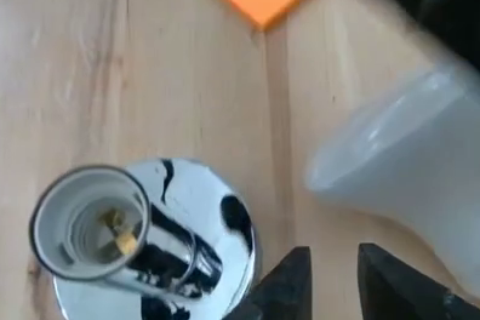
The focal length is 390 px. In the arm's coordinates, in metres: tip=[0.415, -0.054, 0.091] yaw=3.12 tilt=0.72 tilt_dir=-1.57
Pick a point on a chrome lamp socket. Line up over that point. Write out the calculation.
Chrome lamp socket: pixel (106, 230)
Spot straight below the gripper: (325, 303)
Offset right in the picture ~ -0.084 m
Offset up in the picture ~ 0.020 m
Picture right, in the arm's axes = (cos(yaw), sin(yaw)) = (cos(3.12), sin(3.12)) = (-1.000, 0.022)
Picture up, in the arm's axes = (-sin(yaw), cos(yaw)) = (-0.022, -1.000)
Move = offset right * picture right + offset up * picture up = -0.084 * (-1.000, 0.022) + 0.020 * (-0.022, -1.000) = (0.084, -0.022) m
Target = tip + move = (0.415, -0.054) + (0.084, -0.022) = (0.499, -0.076) m
Distance to move = sqrt(0.084**2 + (-0.022)**2) = 0.087 m
Lined up before moving (within 0.02 m)? 0.087 >= 0.02, so no
